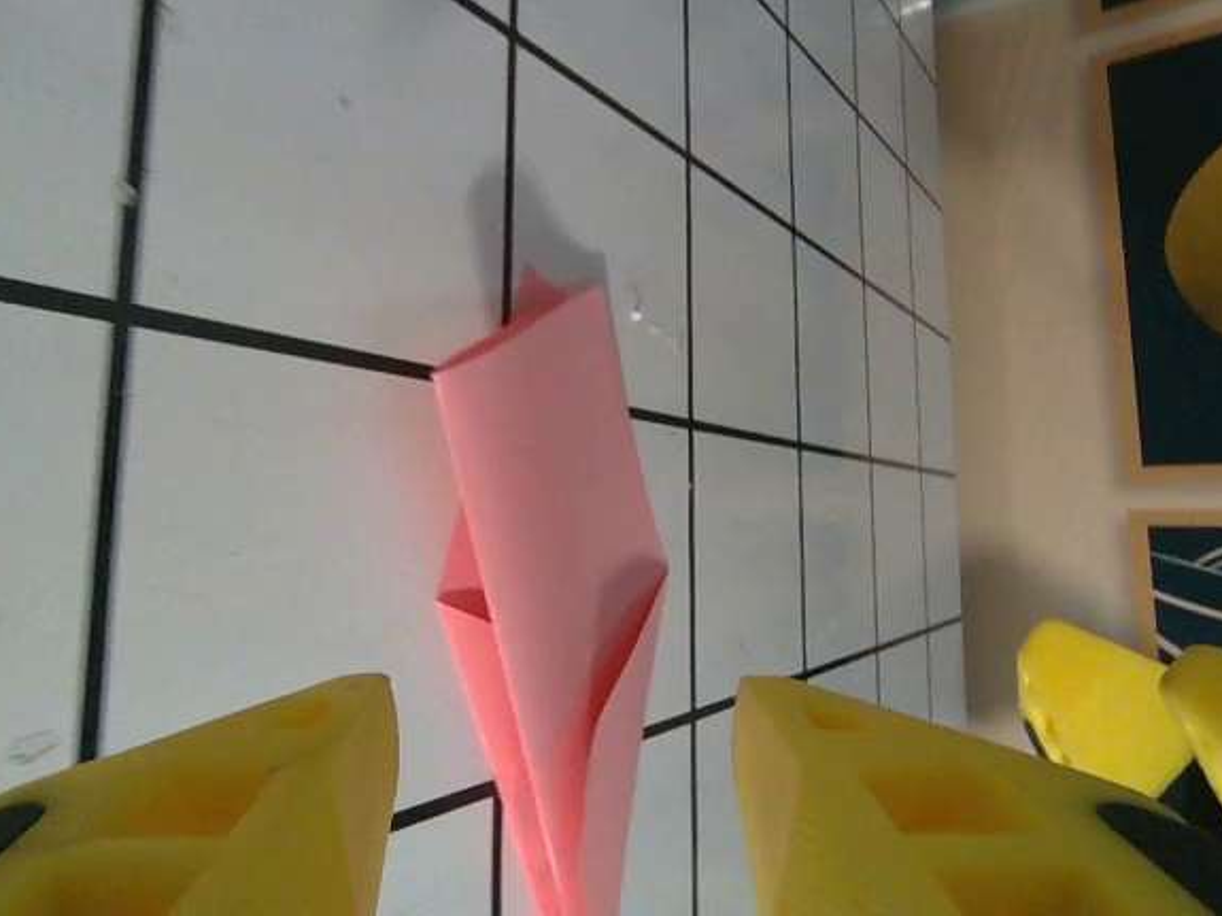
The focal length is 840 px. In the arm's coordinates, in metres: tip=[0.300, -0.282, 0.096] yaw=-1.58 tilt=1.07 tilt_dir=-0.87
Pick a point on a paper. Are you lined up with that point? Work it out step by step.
Paper: pixel (555, 566)
Spot straight below the gripper: (157, 652)
Error right in the picture ≈ 0.105 m
Error up in the picture ≈ 0.012 m
Picture right, in the arm's axes = (cos(yaw), sin(yaw)) = (cos(-1.58), sin(-1.58)) = (-0.009, -1.000)
Picture up, in the arm's axes = (-sin(yaw), cos(yaw)) = (1.000, -0.009)
Move = error right × picture right + error up × picture up = 0.105 × (-0.009, -1.000) + 0.012 × (1.000, -0.009) = (0.011, -0.105) m
New position = tip + move = (0.300, -0.282) + (0.011, -0.105) = (0.311, -0.387) m
Length of the move = √(0.011² + (-0.105)²) = 0.106 m
Lined up (within 0.02 m)? 0.106 ≥ 0.02, so no
